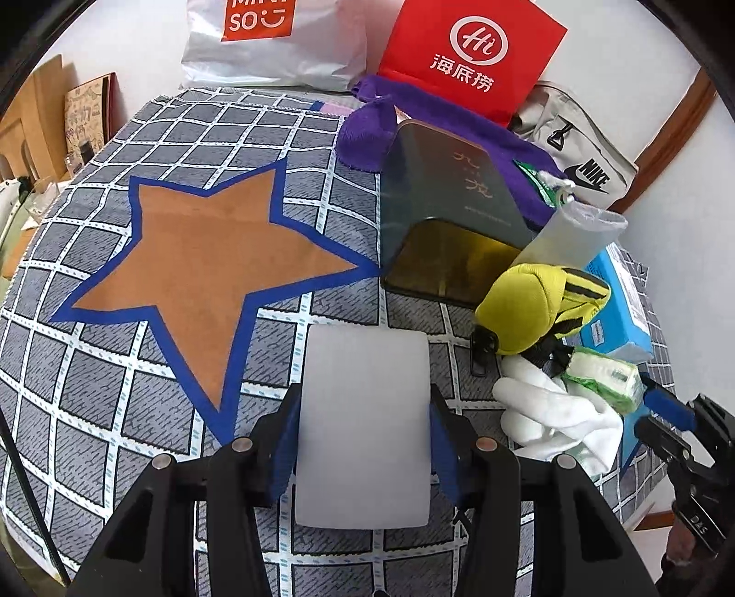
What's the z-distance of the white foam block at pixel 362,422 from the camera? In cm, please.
About 9.8 cm.
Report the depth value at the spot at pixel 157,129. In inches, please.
Looks like 6.9 in.
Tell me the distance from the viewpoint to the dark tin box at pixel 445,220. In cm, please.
The dark tin box at pixel 445,220 sits about 11.6 cm away.
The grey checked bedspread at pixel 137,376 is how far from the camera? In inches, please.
Depth: 4.0 in.
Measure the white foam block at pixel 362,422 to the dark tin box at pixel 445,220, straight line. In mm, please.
I get 91 mm.
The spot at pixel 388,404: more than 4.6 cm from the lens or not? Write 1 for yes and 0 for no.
1
